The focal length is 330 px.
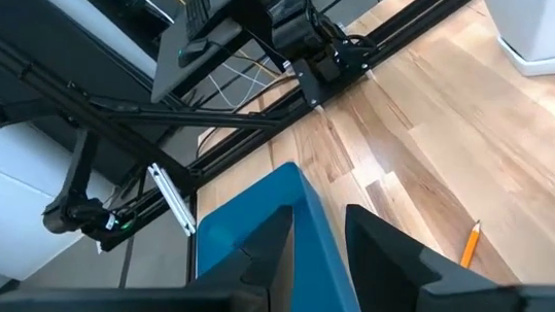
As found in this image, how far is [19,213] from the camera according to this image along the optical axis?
9.504 feet

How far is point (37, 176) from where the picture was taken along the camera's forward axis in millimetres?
2803

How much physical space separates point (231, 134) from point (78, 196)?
0.35m

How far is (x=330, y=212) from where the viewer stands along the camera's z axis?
0.47 m

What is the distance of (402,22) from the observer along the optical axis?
23.68 inches

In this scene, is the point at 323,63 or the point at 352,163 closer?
the point at 352,163

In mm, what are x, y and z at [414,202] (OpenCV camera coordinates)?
(167, 56, 399)

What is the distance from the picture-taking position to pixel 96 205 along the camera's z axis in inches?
29.37

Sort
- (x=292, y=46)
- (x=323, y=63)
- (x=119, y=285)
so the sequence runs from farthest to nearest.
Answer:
(x=119, y=285) → (x=323, y=63) → (x=292, y=46)

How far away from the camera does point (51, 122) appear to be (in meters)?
2.77

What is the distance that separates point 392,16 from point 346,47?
0.11 m

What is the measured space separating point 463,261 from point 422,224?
0.06 meters

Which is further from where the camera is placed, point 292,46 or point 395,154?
point 292,46

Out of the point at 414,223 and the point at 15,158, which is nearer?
the point at 414,223

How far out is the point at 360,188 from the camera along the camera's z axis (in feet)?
1.50

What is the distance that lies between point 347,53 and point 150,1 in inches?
138.64

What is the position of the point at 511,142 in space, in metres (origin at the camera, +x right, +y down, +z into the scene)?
(0.267, -0.015, 0.367)

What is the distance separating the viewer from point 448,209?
367 millimetres

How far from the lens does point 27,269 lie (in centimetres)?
329.6

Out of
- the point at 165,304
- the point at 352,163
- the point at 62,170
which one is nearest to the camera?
the point at 165,304

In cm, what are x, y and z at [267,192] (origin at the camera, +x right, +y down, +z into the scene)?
(-1.5, 5.4, 50.0)

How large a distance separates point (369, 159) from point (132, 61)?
313.4 cm

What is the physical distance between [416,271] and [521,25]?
1.362ft
